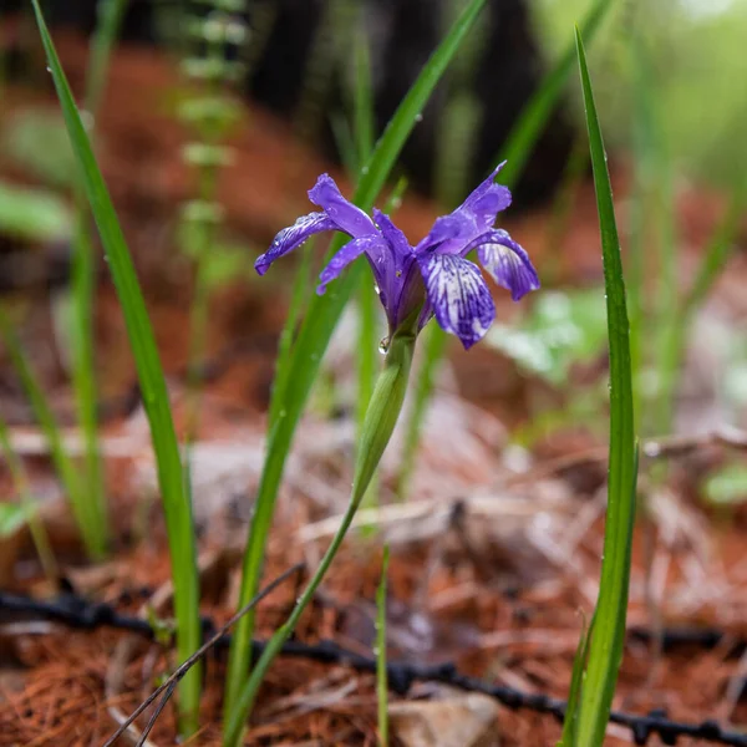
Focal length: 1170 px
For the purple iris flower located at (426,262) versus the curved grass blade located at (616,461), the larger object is the curved grass blade.
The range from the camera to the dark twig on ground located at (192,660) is 18.8 cm.
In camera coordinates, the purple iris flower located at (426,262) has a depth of 18.1 cm.
